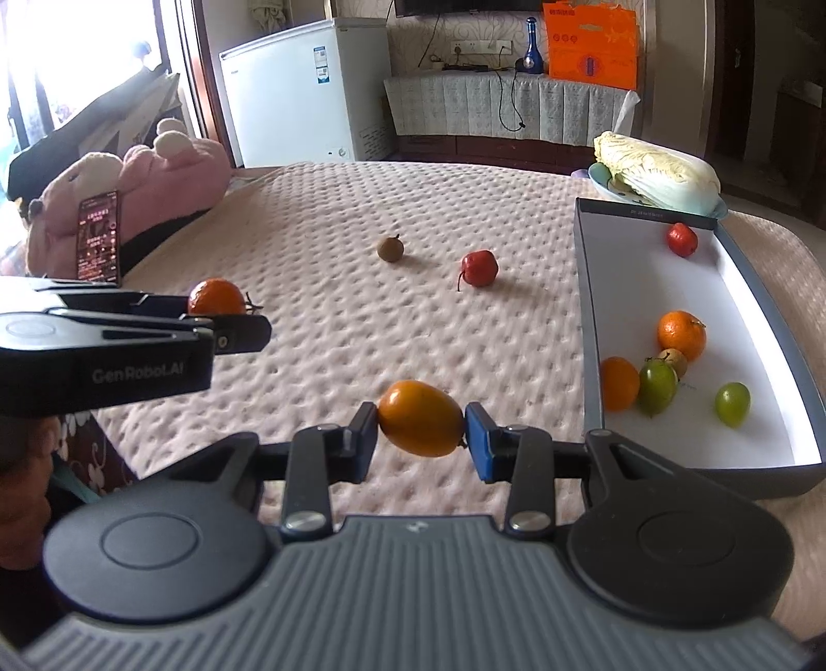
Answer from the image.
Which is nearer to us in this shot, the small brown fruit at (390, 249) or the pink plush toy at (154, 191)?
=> the small brown fruit
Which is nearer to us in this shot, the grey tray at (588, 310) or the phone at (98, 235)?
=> the grey tray
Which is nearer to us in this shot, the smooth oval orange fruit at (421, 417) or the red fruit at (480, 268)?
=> the smooth oval orange fruit
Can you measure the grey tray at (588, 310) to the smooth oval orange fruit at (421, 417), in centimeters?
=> roughly 16.4 cm
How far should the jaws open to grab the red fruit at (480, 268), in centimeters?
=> roughly 3.3 cm
